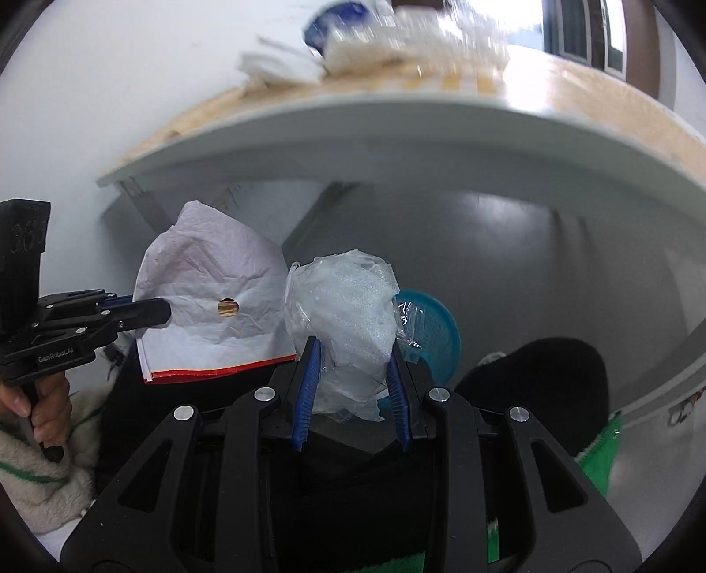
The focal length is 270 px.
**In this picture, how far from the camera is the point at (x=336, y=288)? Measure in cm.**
12.9 cm

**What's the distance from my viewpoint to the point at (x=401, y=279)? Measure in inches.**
38.1 in

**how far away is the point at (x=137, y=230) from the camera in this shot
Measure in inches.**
21.3 in

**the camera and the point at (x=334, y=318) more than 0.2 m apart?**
no

